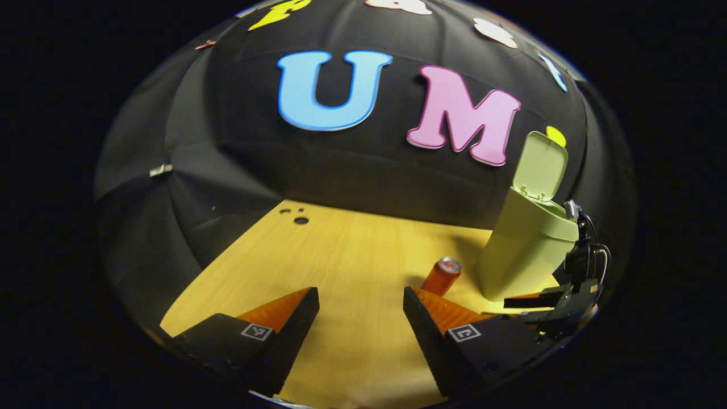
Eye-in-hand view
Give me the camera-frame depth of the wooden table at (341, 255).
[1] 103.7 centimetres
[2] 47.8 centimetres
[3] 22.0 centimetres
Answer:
[2] 47.8 centimetres
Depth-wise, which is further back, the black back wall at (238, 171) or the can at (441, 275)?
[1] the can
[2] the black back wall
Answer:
[2] the black back wall
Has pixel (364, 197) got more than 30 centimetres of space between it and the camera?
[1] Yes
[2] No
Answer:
[1] Yes
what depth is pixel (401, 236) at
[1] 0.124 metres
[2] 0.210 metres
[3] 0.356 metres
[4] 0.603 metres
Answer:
[4] 0.603 metres
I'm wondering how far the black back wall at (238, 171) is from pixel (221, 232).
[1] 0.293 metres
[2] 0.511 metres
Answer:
[1] 0.293 metres
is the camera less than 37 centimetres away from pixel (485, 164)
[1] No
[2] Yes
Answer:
[1] No
